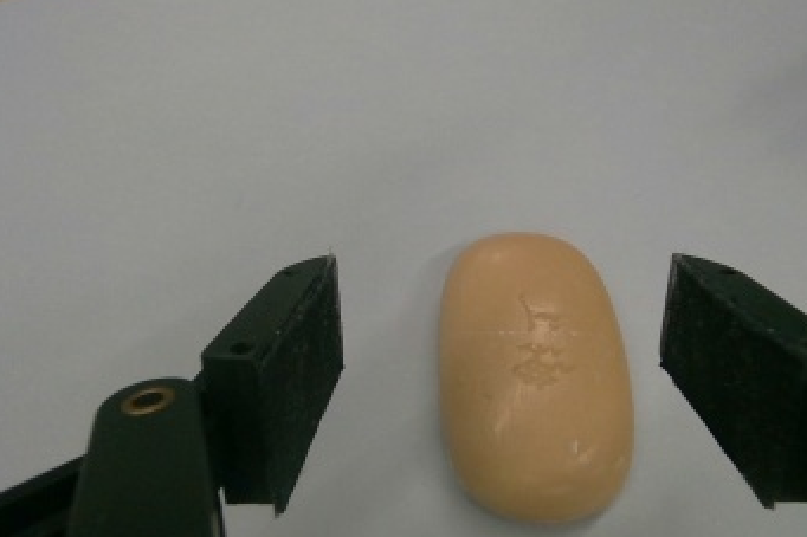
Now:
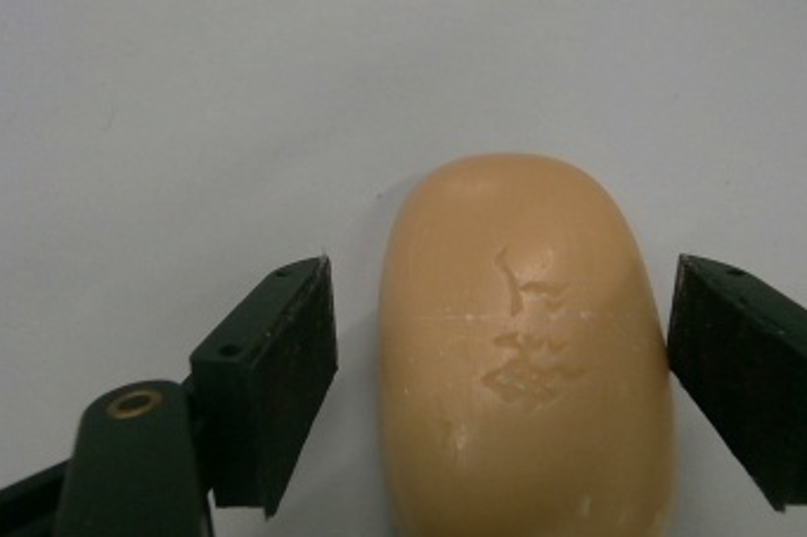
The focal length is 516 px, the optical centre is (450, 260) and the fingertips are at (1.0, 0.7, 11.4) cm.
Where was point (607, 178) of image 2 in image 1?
[589, 251]
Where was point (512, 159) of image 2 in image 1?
[525, 235]
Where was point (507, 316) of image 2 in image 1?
[526, 332]
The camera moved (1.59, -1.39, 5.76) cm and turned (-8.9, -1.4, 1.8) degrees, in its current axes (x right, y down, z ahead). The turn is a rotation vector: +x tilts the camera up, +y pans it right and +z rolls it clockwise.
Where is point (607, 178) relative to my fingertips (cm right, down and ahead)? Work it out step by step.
Same point in image 1: (589, 251)
Lens distortion: small
Corrected for the turn = (589, 251) rotated by (8.9, 1.4, -1.8) degrees = (603, 165)
Parallax in y = 165 - 178 = -13 px
Pixels from centre = 165 - 260 = -95 px
Depth = (focal length * move down - pixels from centre * move ahead) / parallax = (516 * (-1.39) - (-95) * 5.76) / (-13) = (-717.24 - (-547.2)) / (-13) = -170.04 / (-13) = 13.1 cm
Right of the camera = (x - centre x) * depth / focal length = (607 - 450) * 13.1 / 516 = 4.0 cm
Down from the camera = (y - centre y) * depth / focal length = (178 - 260) * 13.1 / 516 = -2.1 cm
From the fingertips = (right, down, depth) - fingertips = (4.0, -2.1, 13.1) - (1.0, 0.7, 11.4) = (3.0, -2.8, 1.7) cm
If I closed now, would that point be between the fingertips? no
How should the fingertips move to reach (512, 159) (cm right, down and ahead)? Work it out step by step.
Same point in image 1: (525, 235)
Lens distortion: small
Corrected for the turn = (525, 235) rotated by (8.9, 1.4, -1.8) degrees = (537, 151)
Parallax in x = 537 - 512 = 25 px
Pixels from centre = 537 - 450 = 87 px
Depth = (focal length * move right - pixels from centre * move ahead) / parallax = (516 * 1.59 - 87 * 5.76) / 25 = (820.44 - 501.12) / 25 = 319.32 / 25 = 12.8 cm
Right of the camera = (x - centre x) * depth / focal length = (512 - 450) * 12.8 / 516 = 1.5 cm
Down from the camera = (y - centre y) * depth / focal length = (159 - 260) * 12.8 / 516 = -2.5 cm
From the fingertips = (right, down, depth) - fingertips = (1.5, -2.5, 12.8) - (1.0, 0.7, 11.4) = (0.5, -3.2, 1.4) cm
If I closed now, would that point be between the fingertips? no
